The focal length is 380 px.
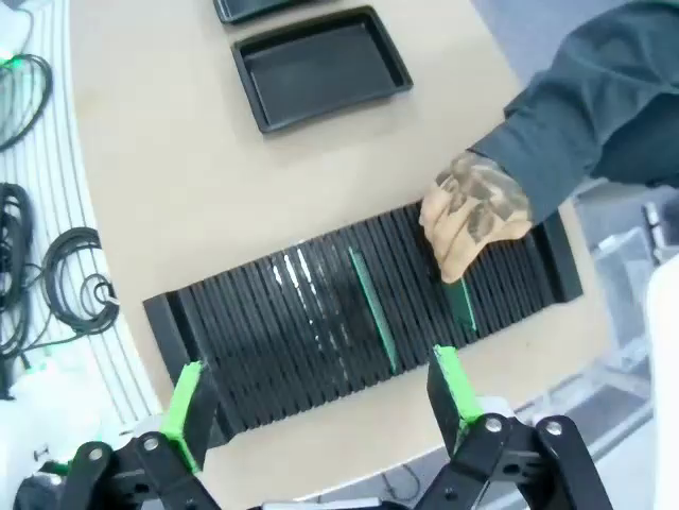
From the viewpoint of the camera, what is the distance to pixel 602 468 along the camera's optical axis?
128.5 cm

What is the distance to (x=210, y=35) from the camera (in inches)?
17.12

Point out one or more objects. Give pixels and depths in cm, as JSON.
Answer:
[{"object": "tray", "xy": [319, 66], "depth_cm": 43.9}, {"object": "standing BCB", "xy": [371, 308], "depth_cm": 39.3}]

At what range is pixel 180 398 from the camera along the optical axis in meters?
0.11

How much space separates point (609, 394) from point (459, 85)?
5.388 feet

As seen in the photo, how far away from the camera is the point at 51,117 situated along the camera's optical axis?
1.813ft

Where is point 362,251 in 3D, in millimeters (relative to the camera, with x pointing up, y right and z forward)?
(13, 23, 417)

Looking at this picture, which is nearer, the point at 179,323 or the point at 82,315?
the point at 179,323

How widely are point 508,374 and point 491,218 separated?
24.3 centimetres

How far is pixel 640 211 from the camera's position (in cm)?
141.9

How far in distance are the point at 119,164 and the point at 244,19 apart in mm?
248

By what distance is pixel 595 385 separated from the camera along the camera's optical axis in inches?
54.04

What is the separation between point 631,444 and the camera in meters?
1.30

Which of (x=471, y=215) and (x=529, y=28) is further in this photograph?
(x=529, y=28)

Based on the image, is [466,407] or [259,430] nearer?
[466,407]

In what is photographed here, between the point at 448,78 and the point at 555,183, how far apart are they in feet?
0.74

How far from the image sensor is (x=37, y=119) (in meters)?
0.55

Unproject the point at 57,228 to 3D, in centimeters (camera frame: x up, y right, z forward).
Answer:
(6.1, -50.3, 55.4)
